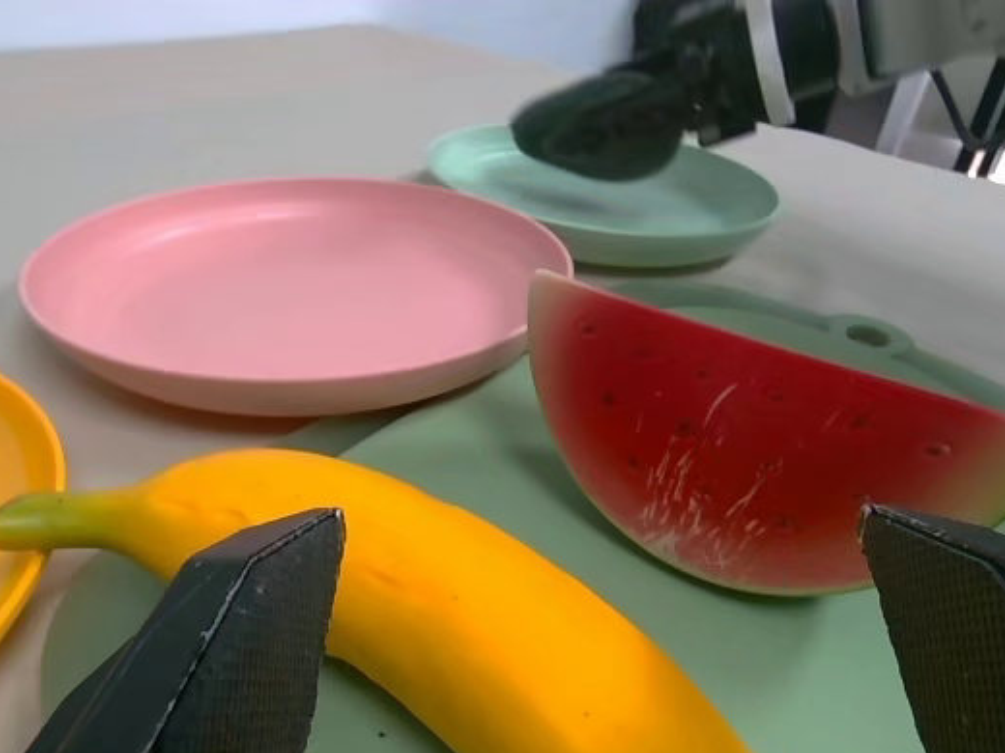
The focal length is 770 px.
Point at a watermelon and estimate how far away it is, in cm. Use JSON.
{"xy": [735, 452], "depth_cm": 18.0}
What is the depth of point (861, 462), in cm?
16.6
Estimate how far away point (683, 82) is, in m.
0.320
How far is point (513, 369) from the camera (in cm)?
27.0
